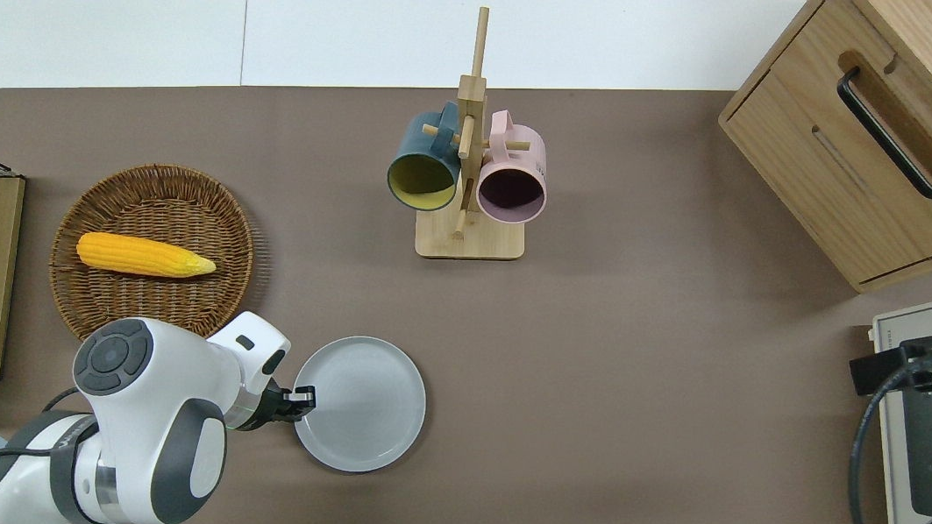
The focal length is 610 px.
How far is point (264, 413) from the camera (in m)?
0.69
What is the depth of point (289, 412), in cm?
78.0
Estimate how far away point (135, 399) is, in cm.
49.3
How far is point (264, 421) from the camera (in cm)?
69.8
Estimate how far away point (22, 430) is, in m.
0.53
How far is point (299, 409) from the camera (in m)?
0.78
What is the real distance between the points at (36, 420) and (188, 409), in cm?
14.3
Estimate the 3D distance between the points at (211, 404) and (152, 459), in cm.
7.2
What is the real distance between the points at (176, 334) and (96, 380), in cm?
7.1
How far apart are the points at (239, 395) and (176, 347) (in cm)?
10.8
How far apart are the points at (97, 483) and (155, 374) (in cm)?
10.1
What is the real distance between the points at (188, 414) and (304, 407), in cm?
23.1
